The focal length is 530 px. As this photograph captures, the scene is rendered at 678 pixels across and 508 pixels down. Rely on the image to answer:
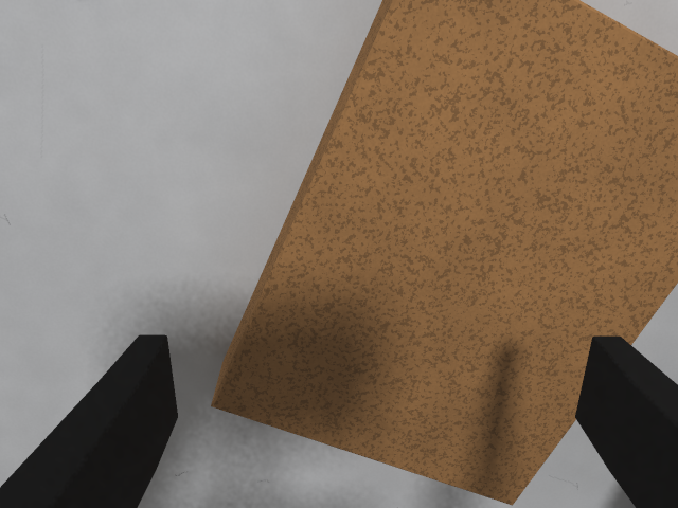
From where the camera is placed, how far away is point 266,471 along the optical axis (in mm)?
210

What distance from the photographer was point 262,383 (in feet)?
0.534

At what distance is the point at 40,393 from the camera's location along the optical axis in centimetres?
19.1

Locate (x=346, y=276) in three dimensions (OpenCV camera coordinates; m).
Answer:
(0.002, 0.006, 0.151)

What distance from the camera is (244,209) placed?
0.170 metres

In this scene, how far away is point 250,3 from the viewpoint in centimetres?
14.8

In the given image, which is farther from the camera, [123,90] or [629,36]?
[123,90]

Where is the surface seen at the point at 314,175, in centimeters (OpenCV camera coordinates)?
(-0.7, -2.1, 14.1)

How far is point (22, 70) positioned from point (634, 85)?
166mm

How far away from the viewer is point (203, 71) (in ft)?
0.505

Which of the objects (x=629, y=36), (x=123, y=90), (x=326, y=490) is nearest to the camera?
(x=629, y=36)

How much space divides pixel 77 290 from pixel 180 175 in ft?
0.178

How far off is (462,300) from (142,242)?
4.03 inches

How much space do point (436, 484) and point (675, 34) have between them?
0.179 m

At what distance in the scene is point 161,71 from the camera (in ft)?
0.503

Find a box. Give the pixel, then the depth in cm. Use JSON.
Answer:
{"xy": [467, 240], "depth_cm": 14.9}

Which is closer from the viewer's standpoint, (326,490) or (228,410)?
(228,410)

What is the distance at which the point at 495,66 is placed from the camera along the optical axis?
0.132 metres
